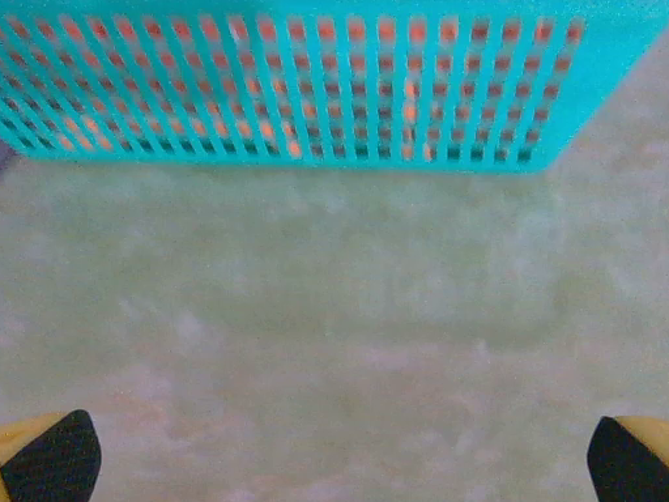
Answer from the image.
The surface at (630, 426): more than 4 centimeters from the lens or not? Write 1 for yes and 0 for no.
1

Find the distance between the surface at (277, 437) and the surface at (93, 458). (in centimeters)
About 8.7 centimeters apart.

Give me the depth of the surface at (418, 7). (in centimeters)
It's about 16.1 centimeters away.

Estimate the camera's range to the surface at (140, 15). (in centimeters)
Depth: 17.7 centimeters.

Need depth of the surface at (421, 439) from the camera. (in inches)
Around 6.9 inches.

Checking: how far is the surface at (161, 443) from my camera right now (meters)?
The surface at (161, 443) sits about 0.180 meters away.

